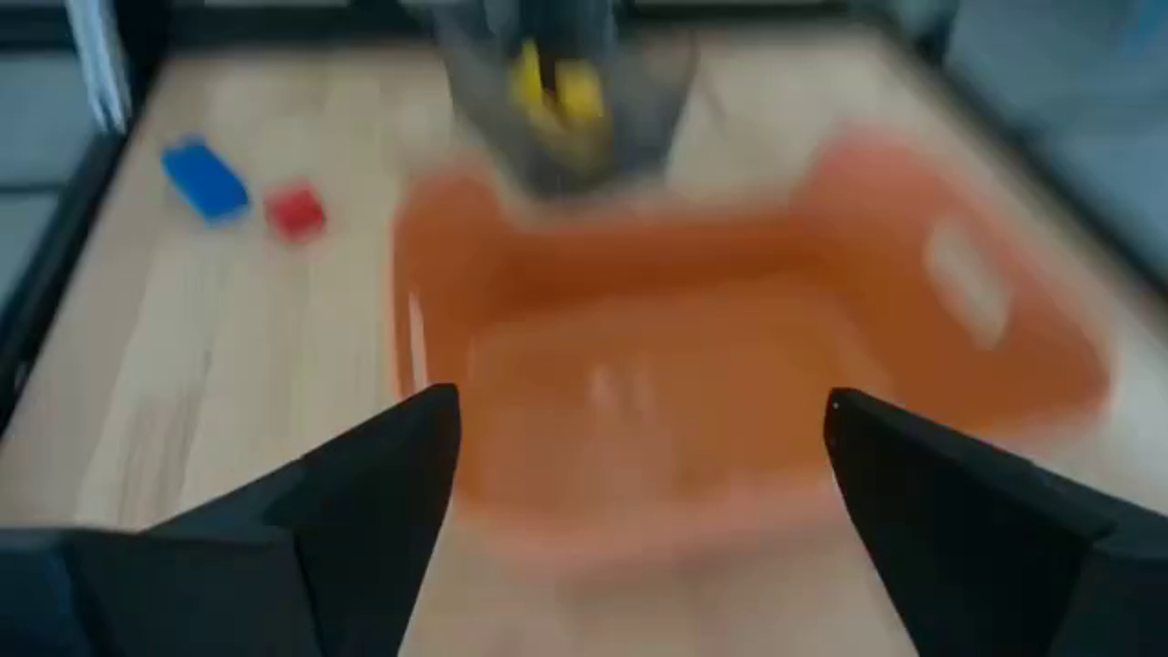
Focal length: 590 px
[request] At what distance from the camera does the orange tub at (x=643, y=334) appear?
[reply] about 36.0 centimetres
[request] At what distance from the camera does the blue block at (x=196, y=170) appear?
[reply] about 40.6 centimetres
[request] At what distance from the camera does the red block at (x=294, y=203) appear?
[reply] about 40.0 centimetres
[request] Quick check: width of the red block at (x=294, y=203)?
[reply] about 3.6 centimetres
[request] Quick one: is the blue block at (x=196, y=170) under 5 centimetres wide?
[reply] yes
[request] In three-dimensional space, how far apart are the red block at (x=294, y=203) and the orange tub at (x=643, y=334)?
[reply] about 25.5 centimetres
